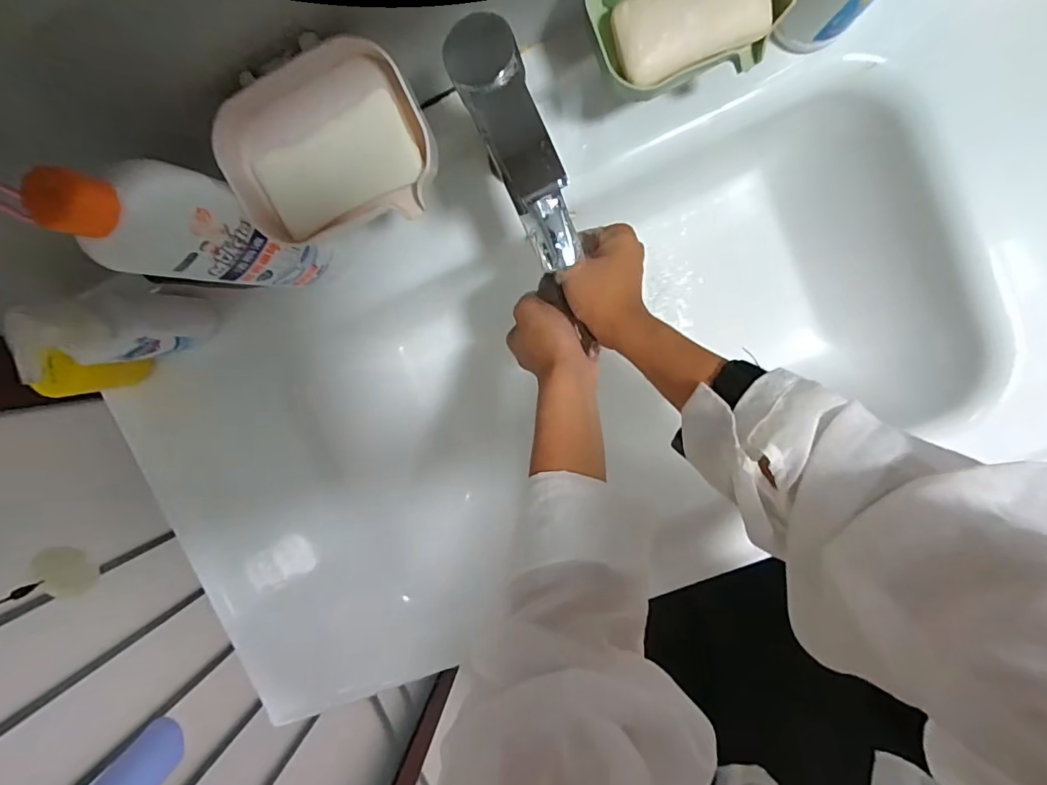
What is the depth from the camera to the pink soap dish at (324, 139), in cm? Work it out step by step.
Edges: (234, 193), (415, 98)
Physical size parallel to the image plane ≈ 13.5 cm
Size in the image = √((415 - 234)² + (193 - 98)²) = 204 px
Focal length ≈ 500 px
Distance = focal length · physical size / size in the image = 500 · 13.5 / 204 = 33.1 cm
